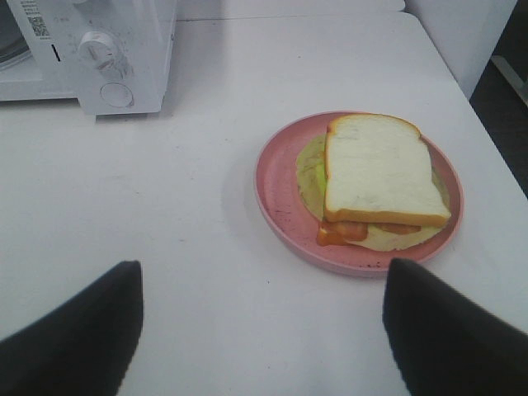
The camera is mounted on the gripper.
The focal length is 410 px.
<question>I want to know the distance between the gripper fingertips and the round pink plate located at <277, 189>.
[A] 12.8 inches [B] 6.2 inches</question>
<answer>A</answer>
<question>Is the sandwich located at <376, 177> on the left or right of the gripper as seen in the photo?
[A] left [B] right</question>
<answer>B</answer>
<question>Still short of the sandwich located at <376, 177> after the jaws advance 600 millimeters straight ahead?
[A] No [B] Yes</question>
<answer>A</answer>
